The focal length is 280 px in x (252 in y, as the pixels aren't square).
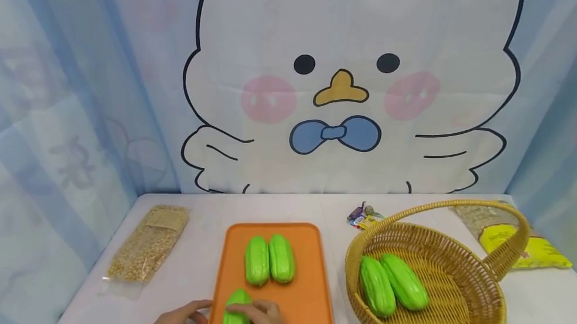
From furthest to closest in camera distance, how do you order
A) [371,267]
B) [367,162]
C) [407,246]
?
[367,162], [407,246], [371,267]

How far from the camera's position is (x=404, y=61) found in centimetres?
56.3

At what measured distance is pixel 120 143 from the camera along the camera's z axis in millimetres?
673

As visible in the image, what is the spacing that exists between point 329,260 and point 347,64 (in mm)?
450

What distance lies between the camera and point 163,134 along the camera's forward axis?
646 millimetres

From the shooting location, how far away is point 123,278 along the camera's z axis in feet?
1.803

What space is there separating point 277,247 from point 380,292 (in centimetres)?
21.0

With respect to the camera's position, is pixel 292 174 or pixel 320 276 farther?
pixel 292 174

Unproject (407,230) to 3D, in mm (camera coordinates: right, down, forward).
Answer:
(250, 159, 610)

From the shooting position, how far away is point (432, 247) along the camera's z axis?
0.610 meters

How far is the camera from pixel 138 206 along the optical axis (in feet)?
2.358

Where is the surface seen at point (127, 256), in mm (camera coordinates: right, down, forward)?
(-330, 214, 575)

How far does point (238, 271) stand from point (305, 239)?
0.548ft

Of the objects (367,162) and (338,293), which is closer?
(338,293)

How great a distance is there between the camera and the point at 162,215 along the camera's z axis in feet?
2.195

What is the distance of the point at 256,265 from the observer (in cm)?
55.2

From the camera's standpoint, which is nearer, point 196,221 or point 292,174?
point 196,221

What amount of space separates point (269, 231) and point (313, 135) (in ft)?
0.882

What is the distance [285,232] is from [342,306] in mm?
209

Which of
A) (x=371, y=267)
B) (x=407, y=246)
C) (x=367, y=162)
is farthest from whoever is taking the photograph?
(x=367, y=162)

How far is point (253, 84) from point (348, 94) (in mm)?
206

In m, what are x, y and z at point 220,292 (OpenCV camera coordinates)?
(-0.129, 0.274, 0.538)

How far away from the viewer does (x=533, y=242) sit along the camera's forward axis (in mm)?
606
